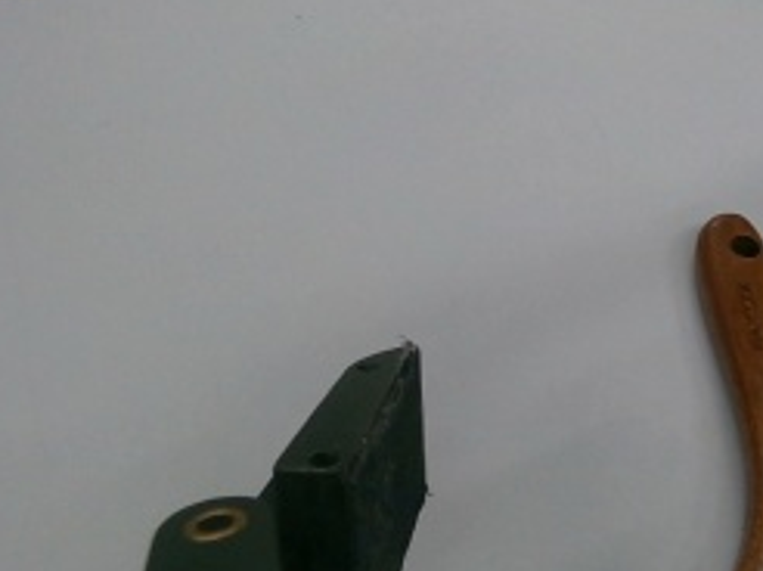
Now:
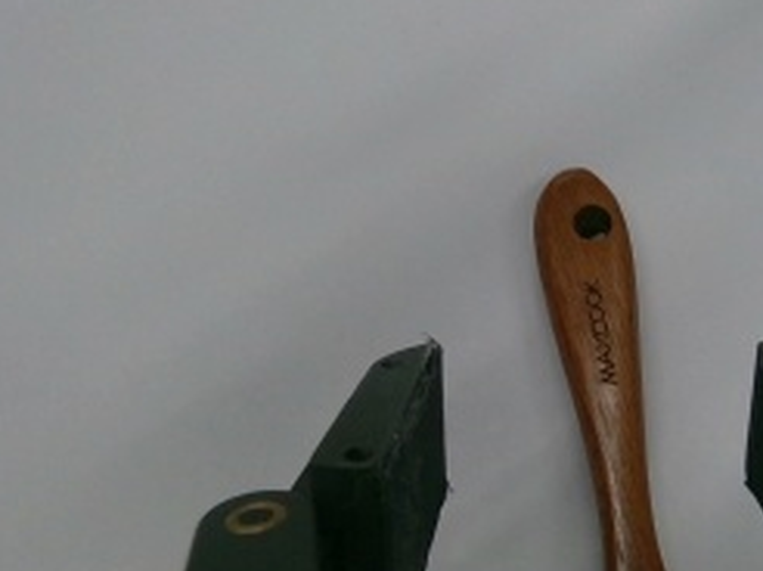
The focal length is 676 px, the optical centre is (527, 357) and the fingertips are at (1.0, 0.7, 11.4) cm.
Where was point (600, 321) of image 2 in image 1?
[750, 308]
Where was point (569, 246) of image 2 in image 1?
[727, 257]
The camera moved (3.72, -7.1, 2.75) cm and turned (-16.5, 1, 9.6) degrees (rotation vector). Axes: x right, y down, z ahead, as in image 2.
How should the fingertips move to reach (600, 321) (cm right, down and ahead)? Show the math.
Match in image 1: (750, 308)
Lens distortion: small
With the camera's turn undone = (750, 308) rotated by (16.5, -1, -9.6) degrees = (724, 65)
Disparity in y = 65 − 321 = -256 px
Pixels from centre = 65 − 357 = -292 px
Depth = (focal length × move down − pixels from centre × move ahead) / disparity = (676 × (-7.1) − (-292) × 2.75) / (-256) = (-4799.6 − (-803)) / (-256) = -3996.6 / (-256) = 15.6 cm
Right of the camera = (x − centre x) × depth / focal length = (600 − 527) × 15.6 / 676 = 1.7 cm
Down from the camera = (y − centre y) × depth / focal length = (321 − 357) × 15.6 / 676 = -0.8 cm
Offset = (right, down, depth) − fingertips = (1.7, -0.8, 15.6) − (1.0, 0.7, 11.4) = (0.7, -1.5, 4.2) cm
Between the fingers? no
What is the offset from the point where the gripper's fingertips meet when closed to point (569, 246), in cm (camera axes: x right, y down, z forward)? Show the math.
Match in image 1: (727, 257)
Lens distortion: small
With the camera's turn undone = (727, 257) rotated by (16.5, -1, -9.6) degrees = (695, 9)
Disparity in y = 9 − 246 = -237 px
Pixels from centre = 9 − 357 = -348 px
Depth = (focal length × move down − pixels from centre × move ahead) / disparity = (676 × (-7.1) − (-348) × 2.75) / (-237) = (-4799.6 − (-957)) / (-237) = -3842.6 / (-237) = 16.2 cm
Right of the camera = (x − centre x) × depth / focal length = (569 − 527) × 16.2 / 676 = 1.0 cm
Down from the camera = (y − centre y) × depth / focal length = (246 − 357) × 16.2 / 676 = -2.7 cm
Offset = (right, down, depth) − fingertips = (1.0, -2.7, 16.2) − (1.0, 0.7, 11.4) = (0.0, -3.4, 4.8) cm
Between the fingers? no
